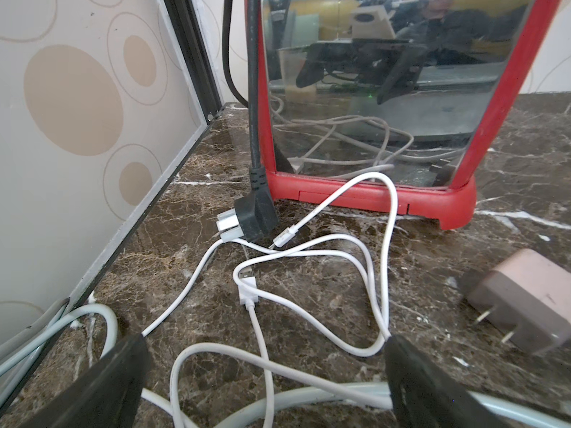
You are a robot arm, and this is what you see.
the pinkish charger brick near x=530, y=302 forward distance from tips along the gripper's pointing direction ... 3.9 centimeters
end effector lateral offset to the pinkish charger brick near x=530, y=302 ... 15.2 centimeters to the right
